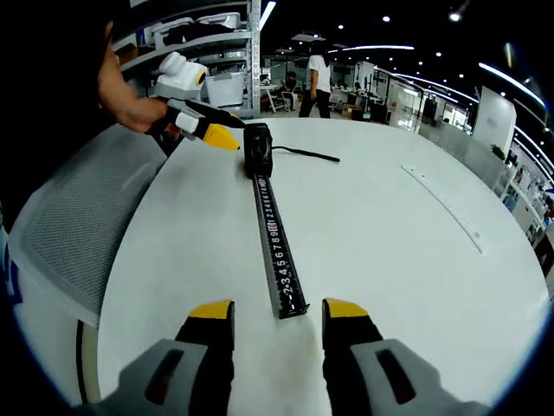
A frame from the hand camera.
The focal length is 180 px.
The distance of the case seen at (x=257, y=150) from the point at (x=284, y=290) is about 8 in.
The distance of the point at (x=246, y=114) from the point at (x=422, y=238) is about 46 in.
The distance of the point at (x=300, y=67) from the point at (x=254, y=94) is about 204 in.
